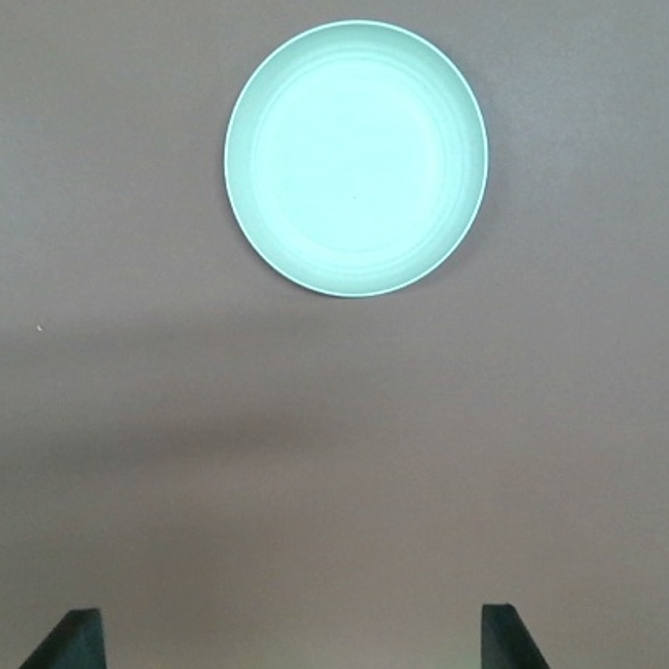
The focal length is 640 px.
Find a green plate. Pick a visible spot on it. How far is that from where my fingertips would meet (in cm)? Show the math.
Where the fingertips would meet: at (294, 617), depth ≈ 16.4 cm
Green plate: at (354, 159), depth ≈ 56.1 cm
Ahead = object depth - fingertip depth = 56.1 - 16.4 = 39.7 cm
Right of the fingertips ≈ 2.7 cm
Down from the fingertips ≈ -25.8 cm
Distance = √(ahead² + right² + down²) = √(39.7² + 2.7² + (-25.8)²) = 47.4 cm
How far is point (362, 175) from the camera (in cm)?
56.5
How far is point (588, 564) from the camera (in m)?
0.66
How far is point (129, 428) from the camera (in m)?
0.64
